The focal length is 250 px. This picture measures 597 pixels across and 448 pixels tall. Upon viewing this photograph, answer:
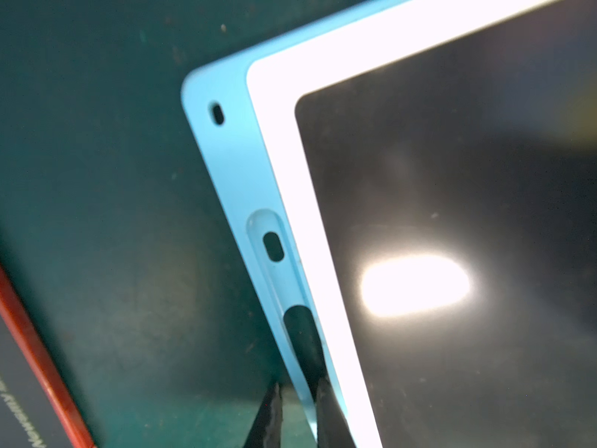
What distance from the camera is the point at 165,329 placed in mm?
83

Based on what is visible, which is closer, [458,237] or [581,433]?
[458,237]

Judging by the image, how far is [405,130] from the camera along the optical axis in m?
0.065

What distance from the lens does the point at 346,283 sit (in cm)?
7.7

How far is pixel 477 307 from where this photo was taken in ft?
0.265

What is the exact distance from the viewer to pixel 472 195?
0.070 metres

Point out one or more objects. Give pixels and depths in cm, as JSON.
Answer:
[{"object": "black stylus", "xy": [299, 326], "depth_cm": 8.2}]

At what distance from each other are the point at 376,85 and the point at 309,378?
0.089m

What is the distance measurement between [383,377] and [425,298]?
0.033 metres

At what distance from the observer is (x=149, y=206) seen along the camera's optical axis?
0.232 feet

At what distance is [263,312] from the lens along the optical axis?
8.0 centimetres

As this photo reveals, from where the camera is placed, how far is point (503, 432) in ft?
0.324

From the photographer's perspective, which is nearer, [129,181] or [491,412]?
[129,181]

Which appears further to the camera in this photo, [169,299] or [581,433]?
[581,433]

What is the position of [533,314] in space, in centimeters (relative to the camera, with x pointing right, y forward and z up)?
(7.9, 8.2, -2.8)

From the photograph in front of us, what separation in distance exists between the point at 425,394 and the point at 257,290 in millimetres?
75

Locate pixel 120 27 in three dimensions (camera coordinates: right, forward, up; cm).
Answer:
(-4.0, 5.9, 4.1)

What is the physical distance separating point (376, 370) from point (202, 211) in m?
0.078
